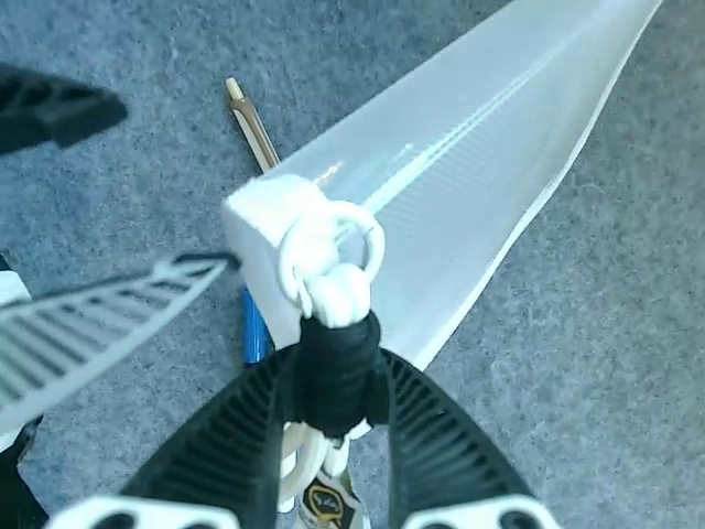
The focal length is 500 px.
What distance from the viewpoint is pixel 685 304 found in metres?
0.306

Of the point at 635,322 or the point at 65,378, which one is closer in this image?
the point at 65,378

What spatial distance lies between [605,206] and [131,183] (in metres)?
0.267

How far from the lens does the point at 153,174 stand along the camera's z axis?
26.1 cm

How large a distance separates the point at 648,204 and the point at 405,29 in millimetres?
177

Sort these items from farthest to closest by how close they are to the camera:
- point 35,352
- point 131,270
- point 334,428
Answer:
point 131,270
point 334,428
point 35,352

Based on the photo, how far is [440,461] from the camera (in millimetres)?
87

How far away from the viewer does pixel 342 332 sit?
10.4 centimetres

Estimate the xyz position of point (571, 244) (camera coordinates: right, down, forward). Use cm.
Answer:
(12.1, -1.3, 29.4)

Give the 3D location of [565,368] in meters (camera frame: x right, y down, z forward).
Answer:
(0.118, 0.061, 0.296)

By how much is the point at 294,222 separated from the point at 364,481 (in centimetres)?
22.4

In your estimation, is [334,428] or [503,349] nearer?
[334,428]

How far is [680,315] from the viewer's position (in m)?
0.306

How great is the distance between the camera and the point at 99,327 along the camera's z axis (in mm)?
94

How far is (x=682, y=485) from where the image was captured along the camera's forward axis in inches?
12.19

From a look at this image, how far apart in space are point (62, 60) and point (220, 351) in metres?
0.169

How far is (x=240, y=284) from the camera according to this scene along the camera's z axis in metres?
0.268
